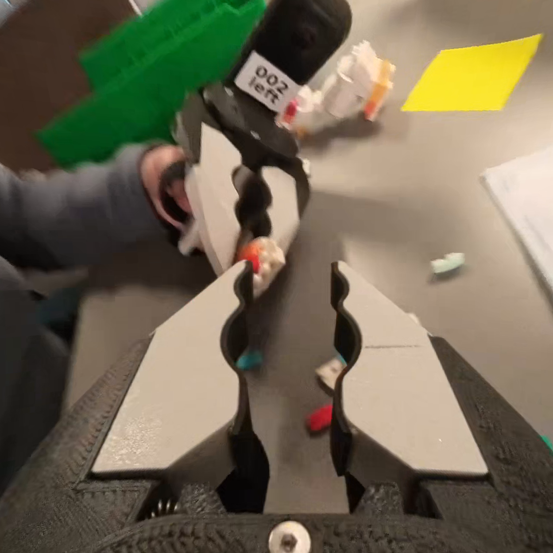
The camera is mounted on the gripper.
<question>How far is the spot at <63, 76> to the spot at <531, 240>? Measure in m. Number only.</question>
<answer>3.085</answer>
<question>Between the spot at <84, 226> and the spot at <158, 391>, which is at greater depth?</question>
<answer>spot at <84, 226></answer>
<question>The spot at <531, 240> or the spot at <22, 51>, farther from camera?</question>
<answer>spot at <22, 51></answer>
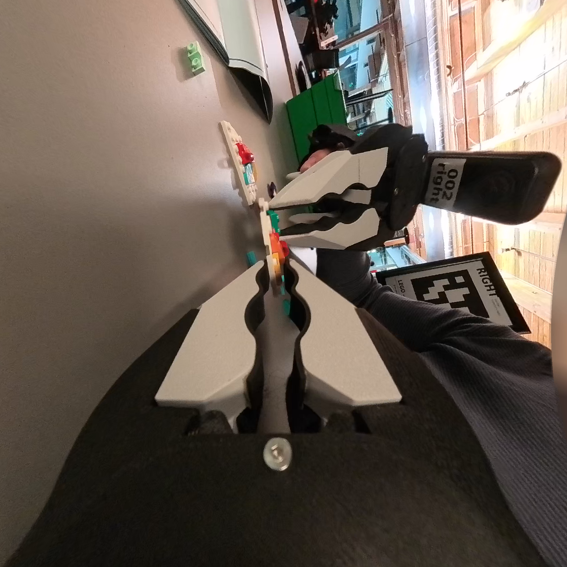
<question>How far is the spot at <62, 206> to the spot at <303, 37>? Measure in m. Number only.</question>
<answer>4.627</answer>
<question>Between the spot at <463, 183> and the spot at <225, 26>, which is at greater depth?</question>
<answer>spot at <225, 26></answer>
<question>The spot at <303, 37> or the spot at <62, 206>, farther from camera?</question>
<answer>spot at <303, 37></answer>
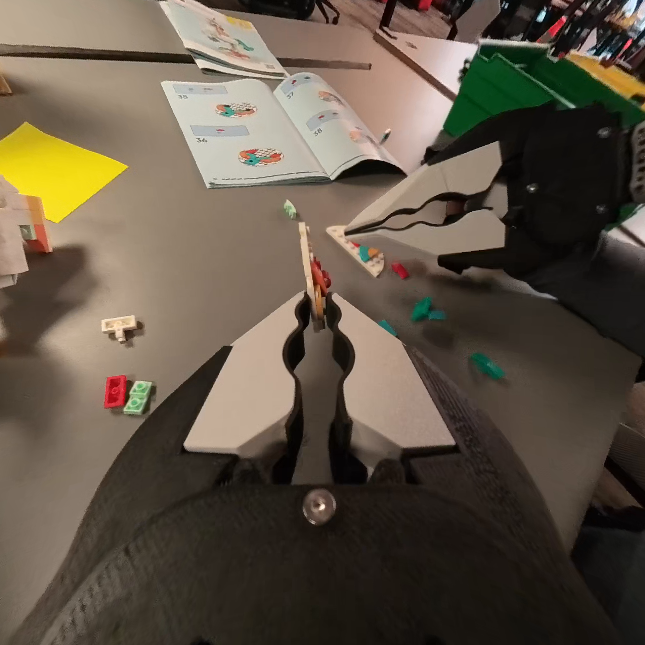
<question>How far is the spot at <492, 380> to the spot at <578, 227>? Measure in m. Number only.</question>
<answer>0.118</answer>
<question>Between the spot at <583, 285> and the spot at <323, 359>, which is at greater depth?</question>
<answer>spot at <583, 285></answer>
<question>The spot at <2, 303> or the spot at <626, 361>, farther from camera?</question>
<answer>spot at <626, 361></answer>
